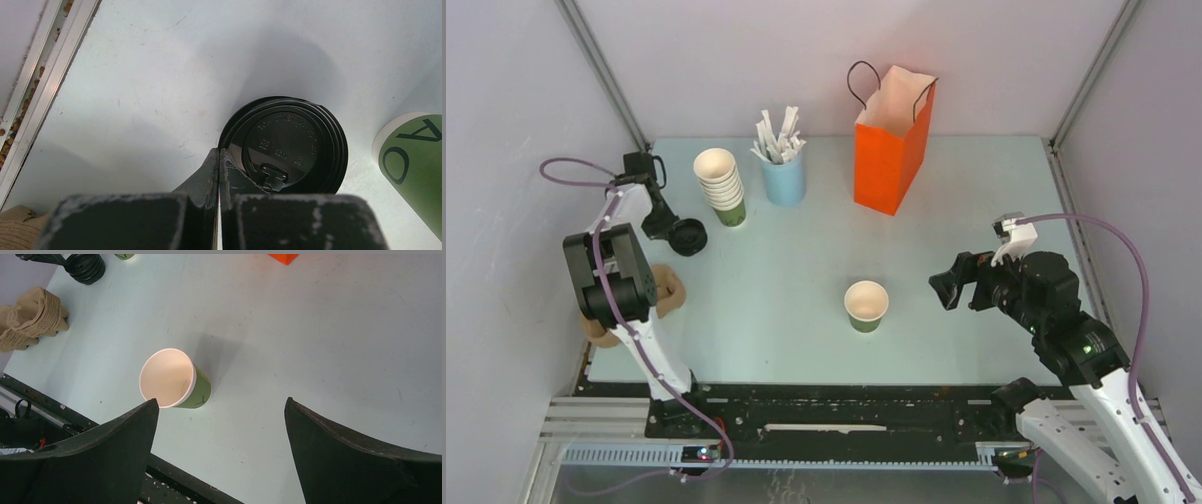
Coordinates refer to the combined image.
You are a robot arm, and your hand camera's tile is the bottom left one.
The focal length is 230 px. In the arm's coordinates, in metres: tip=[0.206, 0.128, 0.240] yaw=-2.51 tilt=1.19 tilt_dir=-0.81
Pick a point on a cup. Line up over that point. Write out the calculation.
Cup: at (174, 382)
Spot straight below the gripper: (268, 426)
Error right in the image ≈ -0.157 m
Error up in the image ≈ 0.080 m
Image right, in the arm's axes = (cos(yaw), sin(yaw)) = (cos(-2.51), sin(-2.51)) = (-0.807, -0.590)
Image up, in the arm's axes = (-sin(yaw), cos(yaw)) = (0.590, -0.807)
Move = error right × image right + error up × image up = -0.157 × (-0.807, -0.590) + 0.080 × (0.590, -0.807) = (0.174, 0.028) m
Target = tip + move = (0.206, 0.128) + (0.174, 0.028) = (0.380, 0.156) m
Length of the move = √(0.174² + 0.028²) = 0.176 m
Already lined up (within 0.02 m)? 0.176 ≥ 0.02, so no
